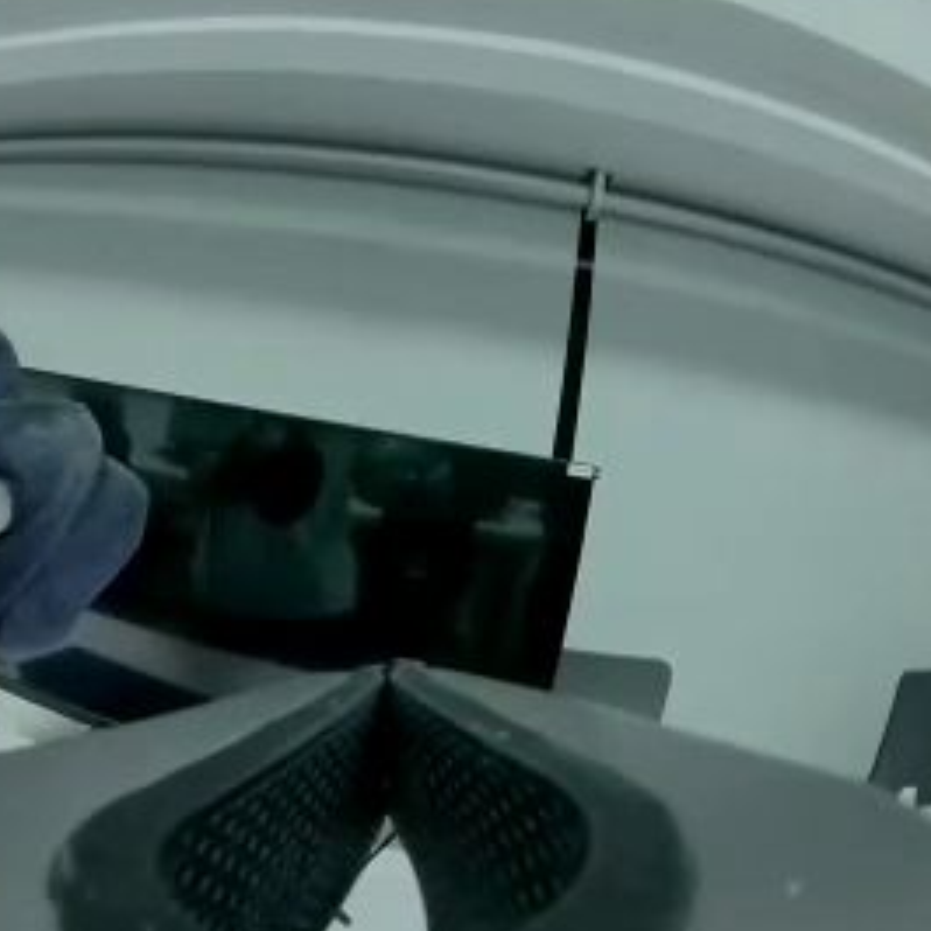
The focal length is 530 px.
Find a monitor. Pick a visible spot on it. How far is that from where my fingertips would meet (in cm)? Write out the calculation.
Where the fingertips would meet: pixel (366, 652), depth ≈ 10.7 cm
Monitor: pixel (327, 533), depth ≈ 46.5 cm
Forward = object depth - fingertip depth = 46.5 - 10.7 = 35.8 cm
Right of the fingertips ≈ -5.7 cm
Down from the fingertips ≈ 6.4 cm
Straight-line distance = √(forward² + right² + down²) = √(35.8² + (-5.7)² + 6.4²) = 36.8 cm
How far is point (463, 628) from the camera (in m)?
0.455
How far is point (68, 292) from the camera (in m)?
0.975
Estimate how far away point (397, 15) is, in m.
0.815
